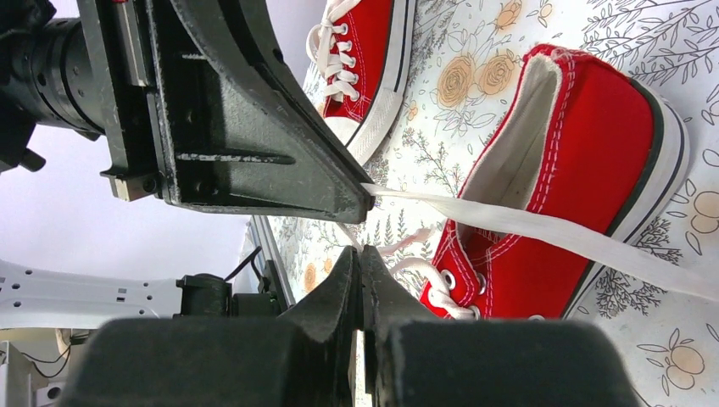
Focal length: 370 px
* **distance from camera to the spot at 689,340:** 14 centimetres
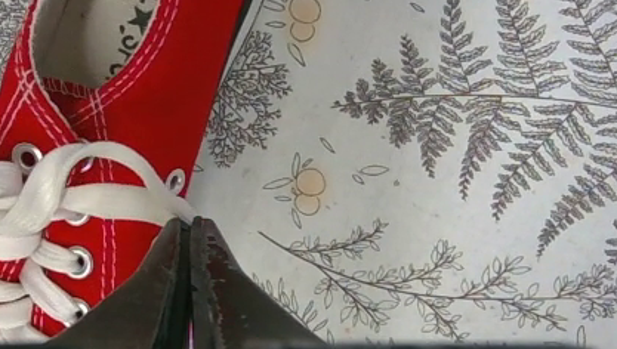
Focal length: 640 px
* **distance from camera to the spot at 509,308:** 23 centimetres
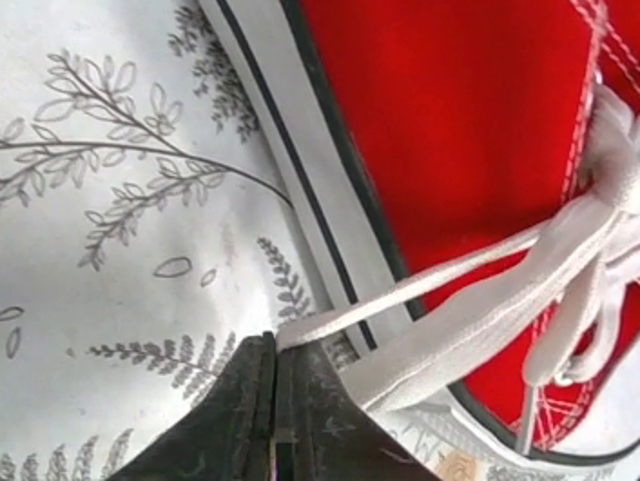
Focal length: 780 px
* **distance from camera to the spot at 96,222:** 14 centimetres
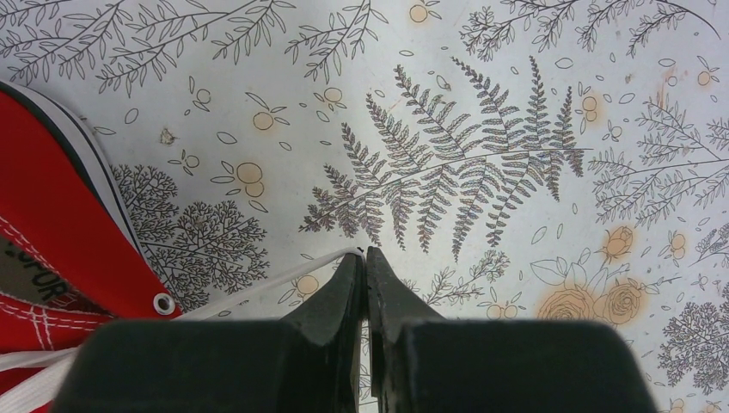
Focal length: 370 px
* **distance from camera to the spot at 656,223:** 22 centimetres
